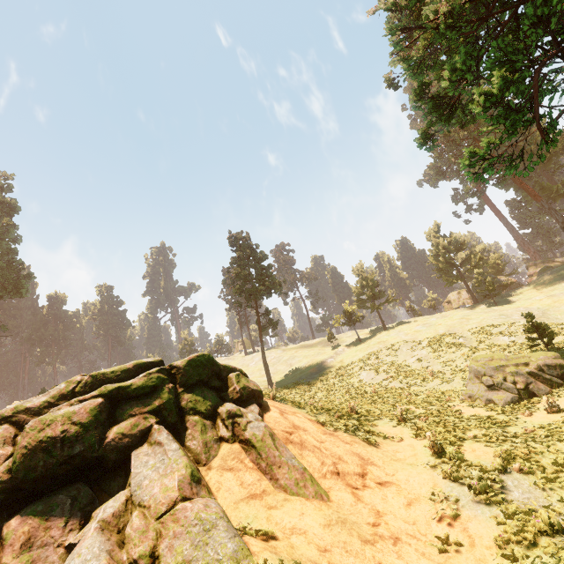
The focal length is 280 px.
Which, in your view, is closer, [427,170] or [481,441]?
[481,441]

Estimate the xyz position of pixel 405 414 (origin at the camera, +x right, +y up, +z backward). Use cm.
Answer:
(711, -762, -1620)

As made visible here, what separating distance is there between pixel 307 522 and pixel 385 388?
67.5 feet

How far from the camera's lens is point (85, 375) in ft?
34.7

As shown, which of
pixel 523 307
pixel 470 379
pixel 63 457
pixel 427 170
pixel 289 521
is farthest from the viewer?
pixel 427 170

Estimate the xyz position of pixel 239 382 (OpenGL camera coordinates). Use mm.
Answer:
(-1799, -4246, -11867)

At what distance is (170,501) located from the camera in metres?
6.82

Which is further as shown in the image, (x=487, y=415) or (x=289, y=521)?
(x=487, y=415)

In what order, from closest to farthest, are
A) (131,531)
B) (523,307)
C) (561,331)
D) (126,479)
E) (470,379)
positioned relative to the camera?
1. (131,531)
2. (126,479)
3. (470,379)
4. (561,331)
5. (523,307)

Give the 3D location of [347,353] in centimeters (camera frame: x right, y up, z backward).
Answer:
(966, -1057, -4150)

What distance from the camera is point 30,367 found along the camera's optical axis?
74000 millimetres

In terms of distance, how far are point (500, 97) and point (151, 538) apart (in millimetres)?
14499

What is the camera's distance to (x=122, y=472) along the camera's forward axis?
8.67m

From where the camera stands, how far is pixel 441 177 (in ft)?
188

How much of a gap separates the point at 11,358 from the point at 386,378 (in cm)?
9462

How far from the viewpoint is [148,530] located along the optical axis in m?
6.32

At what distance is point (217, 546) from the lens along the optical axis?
574cm

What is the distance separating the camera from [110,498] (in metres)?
8.15

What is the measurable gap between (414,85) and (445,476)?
72.6 metres

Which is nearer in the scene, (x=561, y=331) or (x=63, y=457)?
(x=63, y=457)

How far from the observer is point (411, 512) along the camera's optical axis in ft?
27.8

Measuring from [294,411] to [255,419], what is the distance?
358 centimetres

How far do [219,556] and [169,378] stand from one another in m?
6.07
